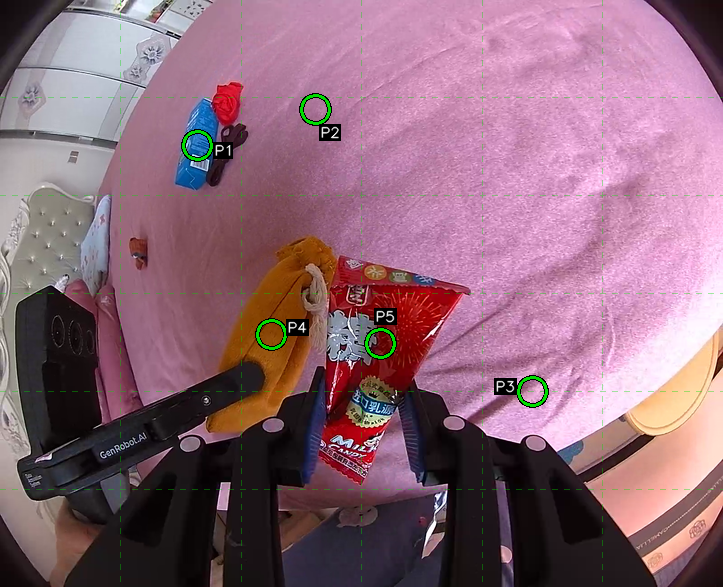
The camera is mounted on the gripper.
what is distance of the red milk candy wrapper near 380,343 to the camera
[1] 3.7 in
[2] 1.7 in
[1]
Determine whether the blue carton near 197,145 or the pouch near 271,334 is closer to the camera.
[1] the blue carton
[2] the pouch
[2]
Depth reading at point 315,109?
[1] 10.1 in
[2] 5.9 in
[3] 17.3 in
[1]
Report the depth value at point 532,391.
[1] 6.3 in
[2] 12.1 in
[1]
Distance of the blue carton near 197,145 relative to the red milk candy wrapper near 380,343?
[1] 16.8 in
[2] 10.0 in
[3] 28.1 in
[1]
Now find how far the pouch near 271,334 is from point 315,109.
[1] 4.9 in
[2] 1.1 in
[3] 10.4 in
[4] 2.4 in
[3]
